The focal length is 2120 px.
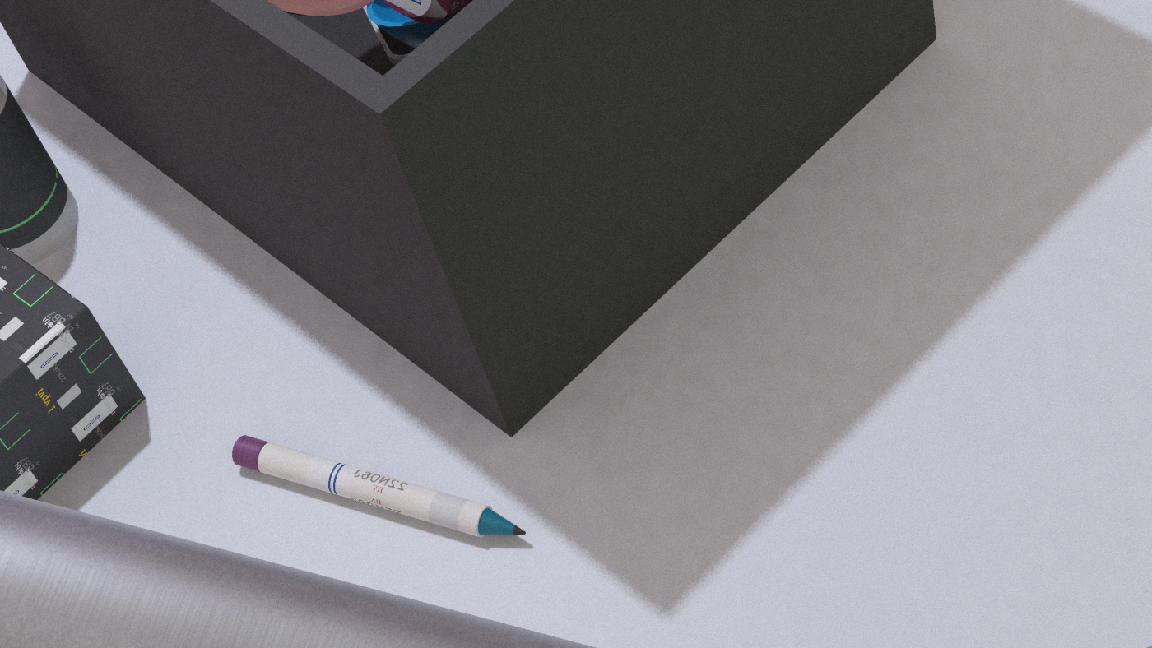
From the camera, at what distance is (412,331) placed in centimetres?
96.6

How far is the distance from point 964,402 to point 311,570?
298 mm

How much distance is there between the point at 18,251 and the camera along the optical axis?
108.2 cm

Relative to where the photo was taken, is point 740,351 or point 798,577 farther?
point 740,351

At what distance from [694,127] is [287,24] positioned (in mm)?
203

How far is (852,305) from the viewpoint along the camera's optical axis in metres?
0.971

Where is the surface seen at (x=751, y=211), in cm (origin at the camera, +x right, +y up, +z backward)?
(8.4, 5.4, -101.5)

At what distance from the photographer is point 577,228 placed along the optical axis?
3.019ft

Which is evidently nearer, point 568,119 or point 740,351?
point 568,119

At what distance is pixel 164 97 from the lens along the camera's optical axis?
1005mm

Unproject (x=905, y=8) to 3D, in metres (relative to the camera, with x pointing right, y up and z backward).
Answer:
(0.159, 0.152, -1.023)

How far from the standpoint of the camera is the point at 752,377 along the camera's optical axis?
95.8cm

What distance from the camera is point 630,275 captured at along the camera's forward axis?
0.968 meters

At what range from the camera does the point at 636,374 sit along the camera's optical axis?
972 mm

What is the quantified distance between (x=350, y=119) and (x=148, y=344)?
267mm

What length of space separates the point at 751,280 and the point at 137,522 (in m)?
0.306

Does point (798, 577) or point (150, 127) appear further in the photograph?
point (150, 127)

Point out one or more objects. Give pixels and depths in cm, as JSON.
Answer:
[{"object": "marker", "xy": [371, 488], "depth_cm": 94.7}]
